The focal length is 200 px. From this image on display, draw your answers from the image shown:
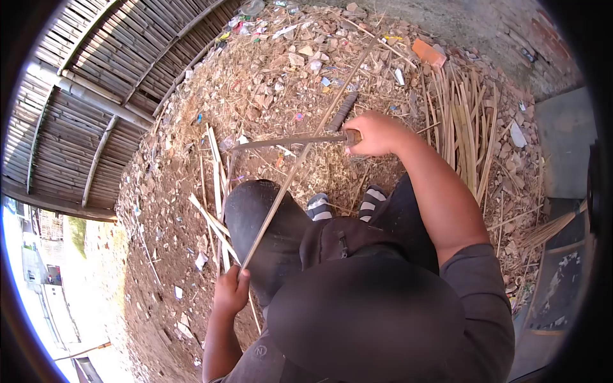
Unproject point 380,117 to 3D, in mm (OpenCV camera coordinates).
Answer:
(140, -131, 324)

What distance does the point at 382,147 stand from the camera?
0.328 m

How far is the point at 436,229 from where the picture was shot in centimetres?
27.4

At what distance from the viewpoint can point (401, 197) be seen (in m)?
0.381

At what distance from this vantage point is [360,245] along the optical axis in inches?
11.08

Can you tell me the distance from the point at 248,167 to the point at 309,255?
720mm

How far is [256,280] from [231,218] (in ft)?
0.524

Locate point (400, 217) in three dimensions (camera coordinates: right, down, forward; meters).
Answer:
(0.200, 0.059, 0.369)

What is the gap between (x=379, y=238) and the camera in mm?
304

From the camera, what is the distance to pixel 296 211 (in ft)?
1.480

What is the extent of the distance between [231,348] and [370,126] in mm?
538

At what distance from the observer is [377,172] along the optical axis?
2.494 feet

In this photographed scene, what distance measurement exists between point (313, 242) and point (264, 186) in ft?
0.602

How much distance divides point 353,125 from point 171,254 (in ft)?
4.018

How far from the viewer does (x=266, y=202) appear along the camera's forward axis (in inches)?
16.89

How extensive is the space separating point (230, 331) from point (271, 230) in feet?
0.826

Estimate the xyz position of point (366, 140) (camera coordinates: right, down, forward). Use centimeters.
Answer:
(11.5, -8.9, 34.4)

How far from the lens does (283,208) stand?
0.438 metres
